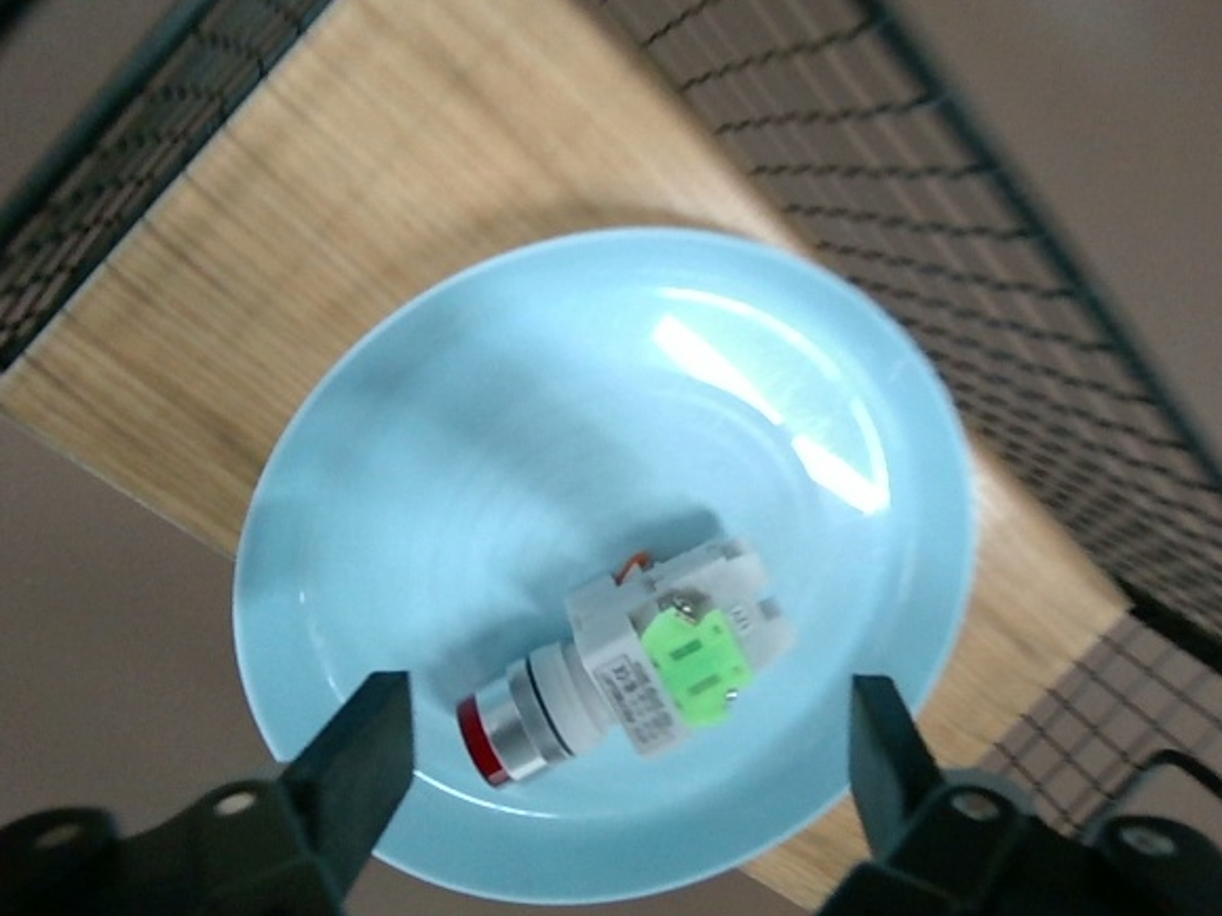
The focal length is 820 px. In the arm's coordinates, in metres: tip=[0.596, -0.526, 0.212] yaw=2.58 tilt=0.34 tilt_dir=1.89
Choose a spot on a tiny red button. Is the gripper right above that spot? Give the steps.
Tiny red button: pixel (613, 678)
Where the gripper would land: (601, 639)
Error right in the picture ≈ 0.002 m
Error up in the picture ≈ -0.009 m
Picture right, in the arm's axes = (cos(yaw), sin(yaw)) = (cos(2.58), sin(2.58)) = (-0.846, 0.533)
Picture up, in the arm's axes = (-sin(yaw), cos(yaw)) = (-0.533, -0.846)
Move = error right × picture right + error up × picture up = 0.002 × (-0.846, 0.533) + (-0.009) × (-0.533, -0.846) = (0.003, 0.009) m
New position = tip + move = (0.596, -0.526) + (0.003, 0.009) = (0.599, -0.517) m
Length of the move = √(0.003² + 0.009²) = 0.009 m
Lined up (within 0.02 m)? 0.009 < 0.02, so yes
